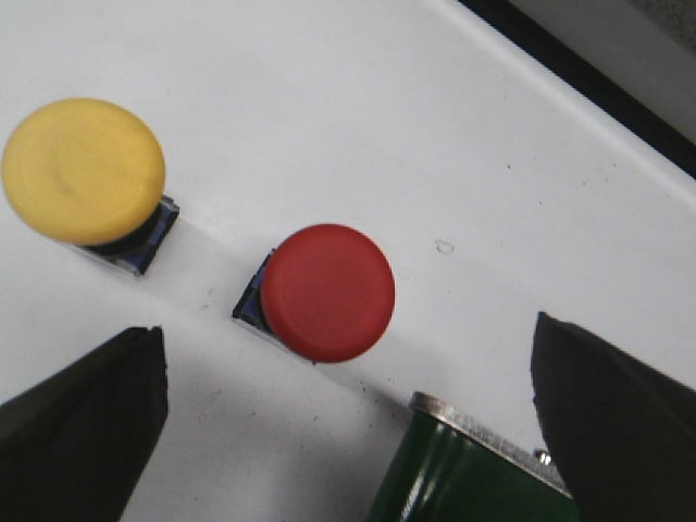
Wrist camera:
| the spot at (367,64) z distance from camera | 0.253 metres |
| the spot at (206,259) depth value | 0.213 metres |
| the spot at (646,81) distance from viewpoint | 0.269 metres |
| depth excess of the spot at (641,90) over the spot at (322,137) | 0.038 metres |
| lens-to-spot at (493,319) distance | 0.244 metres |
